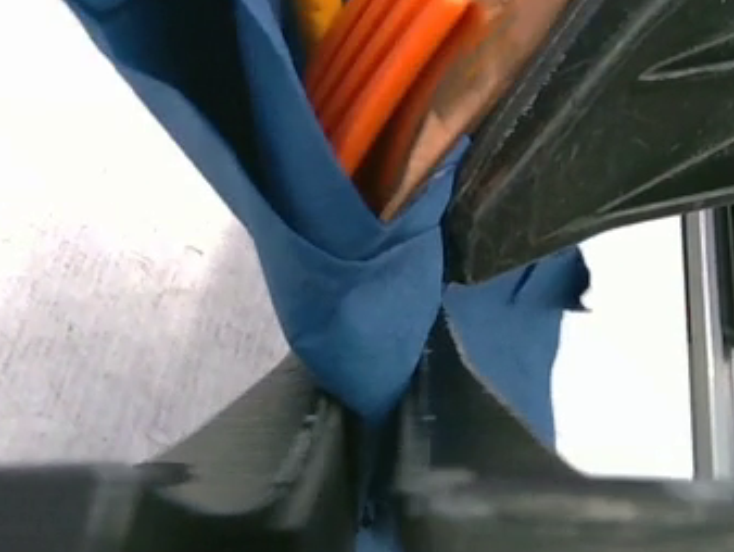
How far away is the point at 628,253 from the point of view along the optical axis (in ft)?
1.229

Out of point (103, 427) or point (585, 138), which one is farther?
point (103, 427)

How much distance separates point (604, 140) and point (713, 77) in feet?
0.069

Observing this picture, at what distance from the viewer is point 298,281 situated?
9.3 centimetres

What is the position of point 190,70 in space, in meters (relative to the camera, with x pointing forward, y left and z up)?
(0.088, 0.018, 0.021)

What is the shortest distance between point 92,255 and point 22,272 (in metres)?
0.019

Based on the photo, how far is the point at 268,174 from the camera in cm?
9.3

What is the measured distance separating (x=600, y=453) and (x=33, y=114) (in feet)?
0.742

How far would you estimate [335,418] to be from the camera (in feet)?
0.306

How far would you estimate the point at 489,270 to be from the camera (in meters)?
0.117

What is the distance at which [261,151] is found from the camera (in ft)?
0.303

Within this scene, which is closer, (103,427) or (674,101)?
(674,101)

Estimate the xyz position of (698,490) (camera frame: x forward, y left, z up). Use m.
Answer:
(0.032, -0.013, -0.008)

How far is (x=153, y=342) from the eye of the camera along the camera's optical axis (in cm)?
23.6

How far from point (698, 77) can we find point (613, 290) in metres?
0.249

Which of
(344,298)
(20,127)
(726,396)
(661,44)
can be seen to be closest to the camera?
(344,298)

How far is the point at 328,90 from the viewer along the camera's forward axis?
0.097 metres

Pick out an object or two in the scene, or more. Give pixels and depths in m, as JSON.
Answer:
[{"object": "utensils", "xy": [385, 51], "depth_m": 0.093}, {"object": "napkin", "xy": [276, 159], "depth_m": 0.091}]
